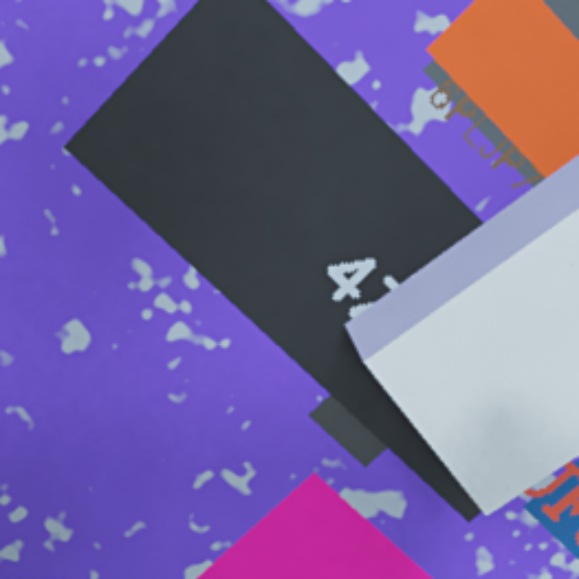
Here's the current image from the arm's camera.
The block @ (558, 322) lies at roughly 176 millimeters from the camera.
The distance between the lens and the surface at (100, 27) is 171 millimeters.
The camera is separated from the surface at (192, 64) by 175 millimeters.
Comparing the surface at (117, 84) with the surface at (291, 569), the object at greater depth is the surface at (291, 569).
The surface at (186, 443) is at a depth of 197 millimeters.
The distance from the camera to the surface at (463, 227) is 190 millimeters.
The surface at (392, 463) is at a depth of 203 millimeters.
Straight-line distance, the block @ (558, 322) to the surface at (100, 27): 97 millimeters.
